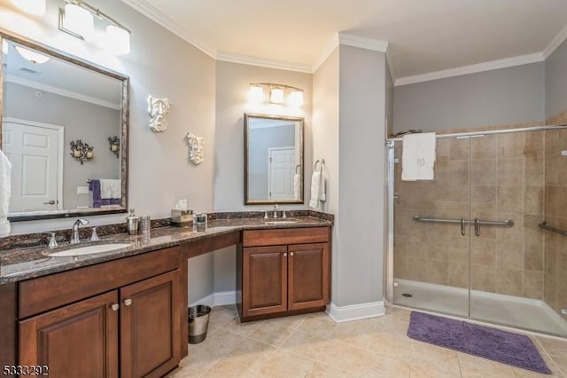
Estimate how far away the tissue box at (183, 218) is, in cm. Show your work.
Opposite edges: (170, 218), (192, 218)
Actual size ~ 19.2 cm
Apparent size = 192 - 170 = 22 px
Focal length ~ 270 px
Distance = focal length * actual size / apparent size = 270 * 19.2 / 22 = 235.6 cm
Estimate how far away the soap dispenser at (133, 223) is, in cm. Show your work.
Opposite edges: (132, 208), (132, 235)
Actual size ~ 19.0 cm
Apparent size = 235 - 208 = 27 px
Distance = focal length * actual size / apparent size = 270 * 19.0 / 27 = 190.0 cm
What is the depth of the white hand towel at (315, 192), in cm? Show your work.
Opposite edges: (317, 170), (313, 208)
Actual size ~ 38.0 cm
Apparent size = sqrt((317 - 313)**2 + (208 - 170)**2) = 38 px
Distance = focal length * actual size / apparent size = 270 * 38.0 / 38 = 270.0 cm
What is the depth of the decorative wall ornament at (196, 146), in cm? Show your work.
Opposite edges: (190, 132), (195, 165)
Actual size ~ 32.0 cm
Apparent size = sqrt((195 - 190)**2 + (165 - 132)**2) = 33 px
Distance = focal length * actual size / apparent size = 270 * 32.0 / 33 = 261.8 cm
